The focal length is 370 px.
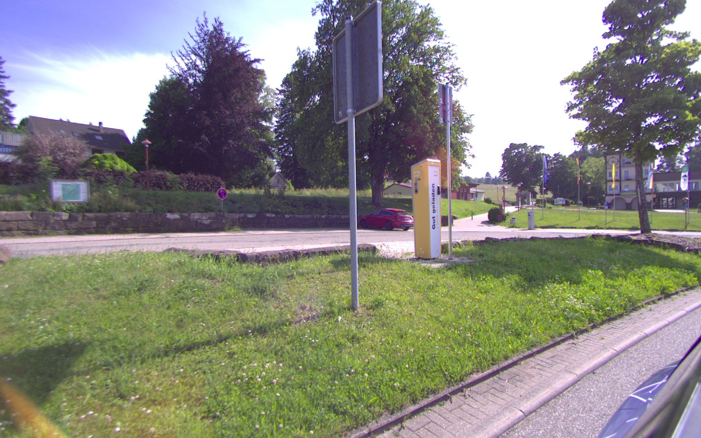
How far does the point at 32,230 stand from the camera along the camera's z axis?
13821mm

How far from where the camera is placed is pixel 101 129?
230ft

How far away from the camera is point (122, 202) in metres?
16.9

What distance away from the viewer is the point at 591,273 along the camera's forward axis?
271 inches

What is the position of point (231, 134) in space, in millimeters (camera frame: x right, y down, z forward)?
(-15638, -10635, 47883)

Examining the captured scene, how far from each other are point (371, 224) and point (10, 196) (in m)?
19.0

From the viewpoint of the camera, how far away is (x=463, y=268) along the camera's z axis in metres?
6.16

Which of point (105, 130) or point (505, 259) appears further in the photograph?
point (105, 130)

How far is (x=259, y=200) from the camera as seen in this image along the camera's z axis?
85.1ft

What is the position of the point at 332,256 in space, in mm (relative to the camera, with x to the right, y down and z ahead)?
(-304, 599, 6108)

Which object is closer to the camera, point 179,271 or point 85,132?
point 179,271

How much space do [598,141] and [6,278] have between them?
1757 cm

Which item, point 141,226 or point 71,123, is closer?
point 141,226

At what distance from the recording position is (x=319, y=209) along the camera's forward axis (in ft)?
91.8

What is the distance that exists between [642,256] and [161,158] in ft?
185

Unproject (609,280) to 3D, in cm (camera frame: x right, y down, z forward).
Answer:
(452, 103, 647)

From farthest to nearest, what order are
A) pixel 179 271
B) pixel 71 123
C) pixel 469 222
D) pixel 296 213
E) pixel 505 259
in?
pixel 71 123 > pixel 469 222 > pixel 296 213 > pixel 505 259 > pixel 179 271

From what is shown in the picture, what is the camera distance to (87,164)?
28.6 meters

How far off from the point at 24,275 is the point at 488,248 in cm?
852

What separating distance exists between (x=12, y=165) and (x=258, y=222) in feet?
53.5

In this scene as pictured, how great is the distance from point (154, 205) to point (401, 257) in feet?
51.7

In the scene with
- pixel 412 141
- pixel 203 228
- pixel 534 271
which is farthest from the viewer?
pixel 412 141

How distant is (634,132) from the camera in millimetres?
13351
